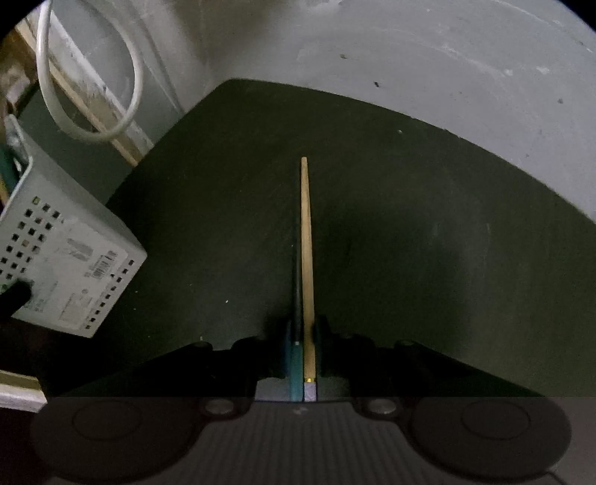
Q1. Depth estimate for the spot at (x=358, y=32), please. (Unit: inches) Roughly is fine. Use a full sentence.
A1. The spot at (x=358, y=32) lies at roughly 7 inches from the camera.

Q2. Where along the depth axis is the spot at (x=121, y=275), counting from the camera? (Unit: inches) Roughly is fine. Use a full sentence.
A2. From the viewpoint of this photo, the spot at (x=121, y=275) is 8 inches away.

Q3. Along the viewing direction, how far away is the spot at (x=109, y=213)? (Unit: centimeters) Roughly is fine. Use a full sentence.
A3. The spot at (x=109, y=213) is at a depth of 21 centimeters.

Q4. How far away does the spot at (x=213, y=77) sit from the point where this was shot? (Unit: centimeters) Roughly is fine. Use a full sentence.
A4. Relative to the camera, the spot at (x=213, y=77) sits at a depth of 35 centimeters.

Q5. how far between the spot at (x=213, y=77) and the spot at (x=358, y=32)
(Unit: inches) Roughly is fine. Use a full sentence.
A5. Taking depth into account, the spot at (x=213, y=77) and the spot at (x=358, y=32) are 10 inches apart.

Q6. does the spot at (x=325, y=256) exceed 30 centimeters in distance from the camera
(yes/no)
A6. no

